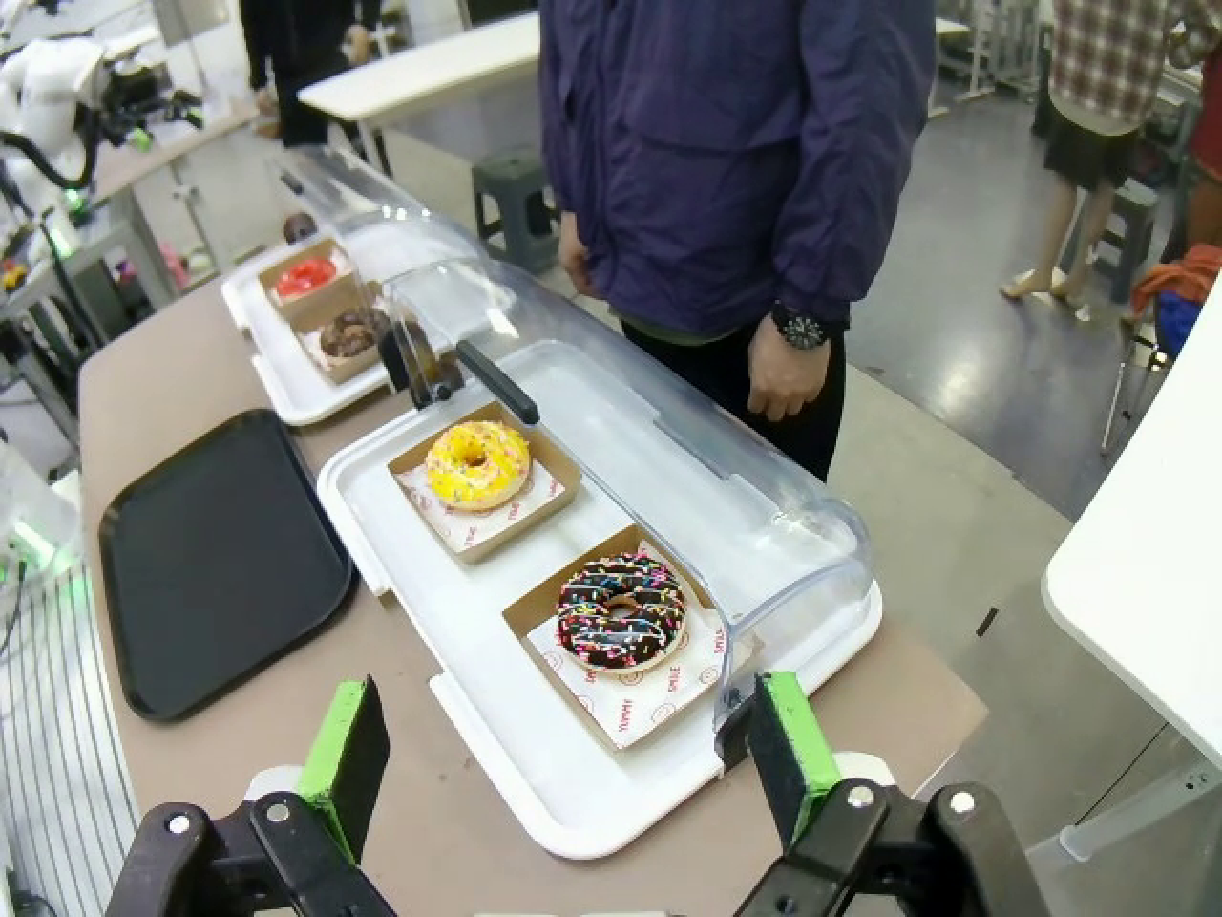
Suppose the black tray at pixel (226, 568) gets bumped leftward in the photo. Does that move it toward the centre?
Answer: no
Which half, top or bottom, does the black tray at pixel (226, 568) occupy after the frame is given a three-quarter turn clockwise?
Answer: bottom
